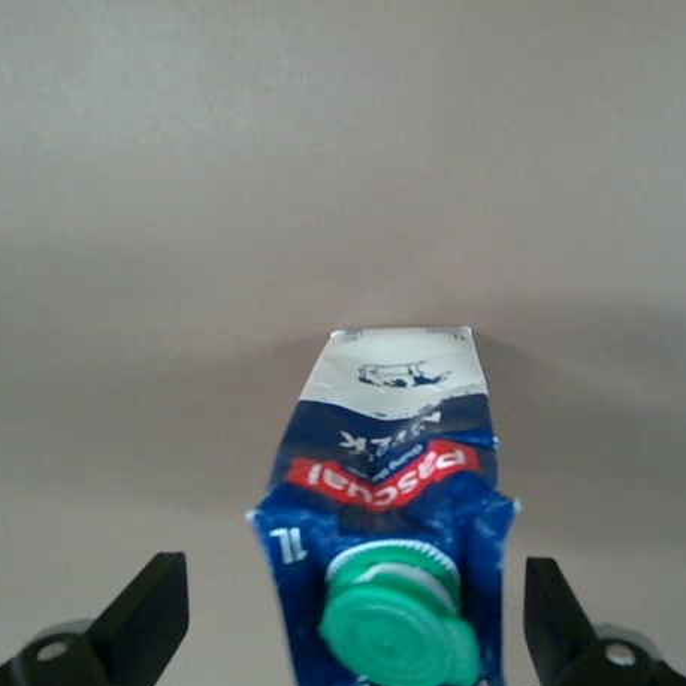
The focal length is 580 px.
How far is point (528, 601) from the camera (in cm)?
14.3
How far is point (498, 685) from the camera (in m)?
0.131
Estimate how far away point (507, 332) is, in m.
0.307
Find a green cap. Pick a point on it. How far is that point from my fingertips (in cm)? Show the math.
Where the fingertips would meet: pixel (361, 571), depth ≈ 16.4 cm
Green cap: pixel (393, 626), depth ≈ 12.2 cm
Ahead = object depth - fingertip depth = 12.2 - 16.4 = -4.2 cm
Right of the fingertips ≈ 1.0 cm
Down from the fingertips ≈ -0.3 cm
Total distance = sqrt(ahead^2 + right^2 + down^2) = sqrt((-4.2)^2 + 1.0^2 + (-0.3)^2) = 4.3 cm
